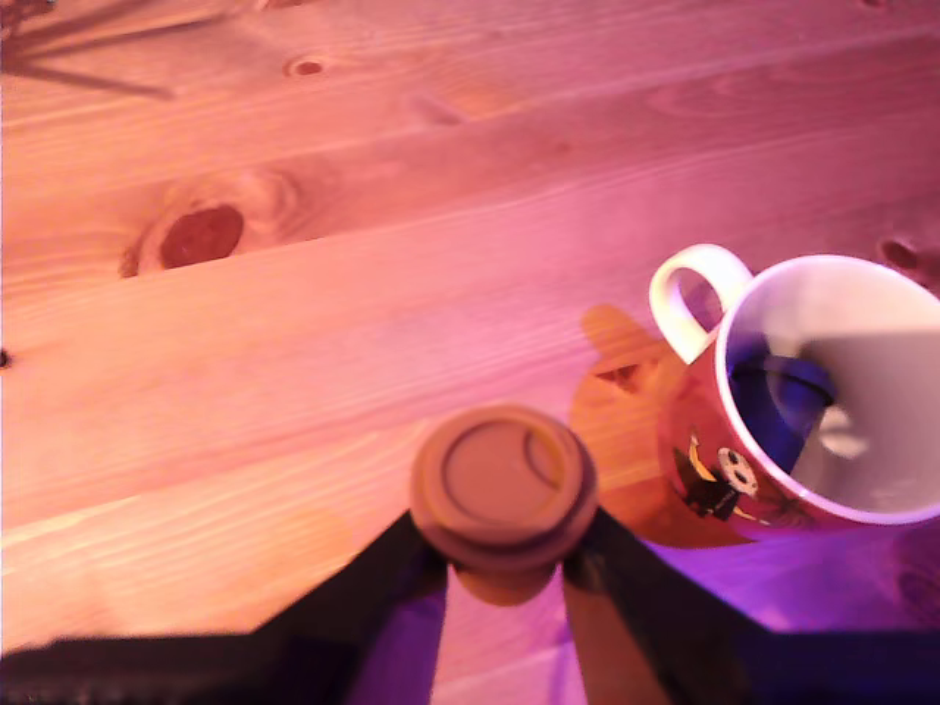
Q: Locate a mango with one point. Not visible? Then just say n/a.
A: n/a
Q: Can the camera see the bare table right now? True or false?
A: true
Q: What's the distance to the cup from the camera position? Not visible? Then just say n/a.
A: 19.3 centimetres
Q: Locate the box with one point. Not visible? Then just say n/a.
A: n/a
